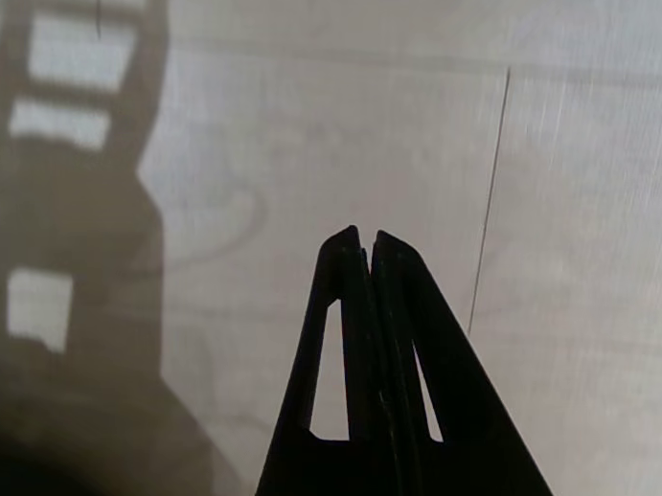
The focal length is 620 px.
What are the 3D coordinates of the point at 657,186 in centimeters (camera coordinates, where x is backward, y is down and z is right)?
(-42.4, -4.2, 22.3)

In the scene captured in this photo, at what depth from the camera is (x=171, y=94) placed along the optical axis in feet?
1.41

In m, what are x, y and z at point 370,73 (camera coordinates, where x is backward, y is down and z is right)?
(-0.420, -0.117, 0.026)

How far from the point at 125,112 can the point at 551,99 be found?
11.47 inches

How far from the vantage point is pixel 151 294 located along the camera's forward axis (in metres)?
0.46

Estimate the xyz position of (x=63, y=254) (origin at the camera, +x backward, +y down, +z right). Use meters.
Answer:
(-0.460, 0.005, -0.201)

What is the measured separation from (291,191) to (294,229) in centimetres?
2.7

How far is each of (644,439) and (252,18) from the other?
418 millimetres

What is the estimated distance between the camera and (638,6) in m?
0.40

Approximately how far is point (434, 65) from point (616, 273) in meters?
0.19

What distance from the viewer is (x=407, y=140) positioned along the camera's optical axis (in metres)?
0.43

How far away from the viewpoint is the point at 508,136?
423 millimetres

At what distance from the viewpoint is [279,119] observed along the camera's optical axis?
43.0 centimetres

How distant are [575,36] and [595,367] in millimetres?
233

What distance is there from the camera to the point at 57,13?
42.2 centimetres

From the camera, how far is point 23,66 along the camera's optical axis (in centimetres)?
43.1

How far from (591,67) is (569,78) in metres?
0.01

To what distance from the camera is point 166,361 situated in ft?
1.56
